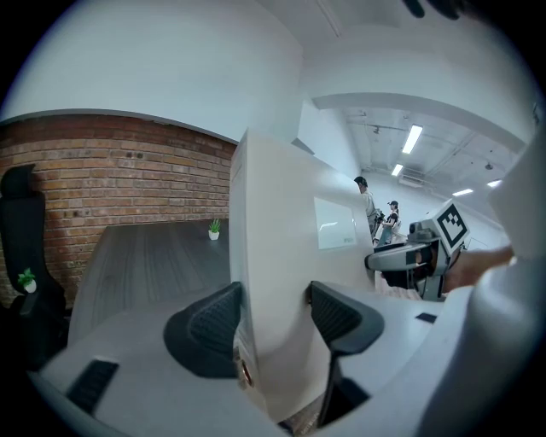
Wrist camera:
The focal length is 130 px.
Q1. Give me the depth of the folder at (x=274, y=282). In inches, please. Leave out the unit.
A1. 3.2

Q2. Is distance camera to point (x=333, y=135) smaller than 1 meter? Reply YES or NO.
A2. NO

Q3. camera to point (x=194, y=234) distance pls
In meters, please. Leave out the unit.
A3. 0.742

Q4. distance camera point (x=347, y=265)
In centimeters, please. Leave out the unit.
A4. 12.2

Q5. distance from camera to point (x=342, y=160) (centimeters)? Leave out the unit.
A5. 268.2

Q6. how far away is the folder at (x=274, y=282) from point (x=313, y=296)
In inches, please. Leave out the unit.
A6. 1.4

